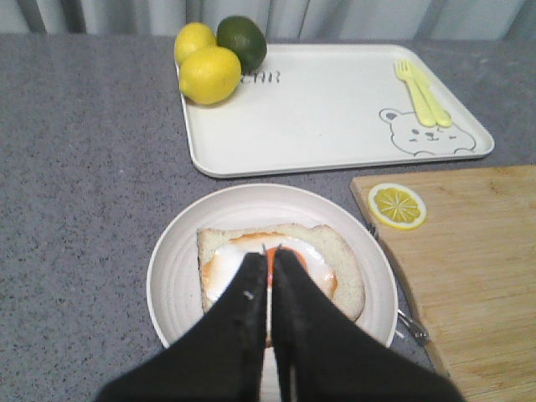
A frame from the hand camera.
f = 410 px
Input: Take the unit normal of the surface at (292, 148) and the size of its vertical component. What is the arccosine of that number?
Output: Approximately 1 degree.
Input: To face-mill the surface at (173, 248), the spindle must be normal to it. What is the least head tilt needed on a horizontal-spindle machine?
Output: Approximately 43 degrees.
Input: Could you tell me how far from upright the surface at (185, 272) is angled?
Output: Approximately 72 degrees.
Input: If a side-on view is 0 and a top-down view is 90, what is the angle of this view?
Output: Approximately 49 degrees.
